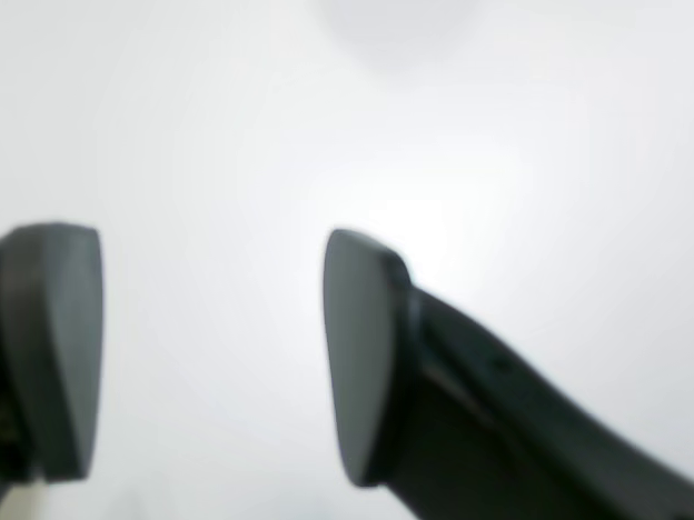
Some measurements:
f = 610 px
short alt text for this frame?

Open gripper over blank white surface

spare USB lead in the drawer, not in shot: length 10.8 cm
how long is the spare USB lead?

The spare USB lead is 10.8 cm long.

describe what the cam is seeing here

Two dark gripper fingers are held apart in front of a blurry, mostly plain white surface, with no clear object between them.

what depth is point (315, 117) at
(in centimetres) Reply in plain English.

The depth of point (315, 117) is 22.1cm.

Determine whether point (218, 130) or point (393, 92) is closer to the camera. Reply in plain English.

Between point (393, 92) and point (218, 130), the nearer to the camera turns out to be point (218, 130).

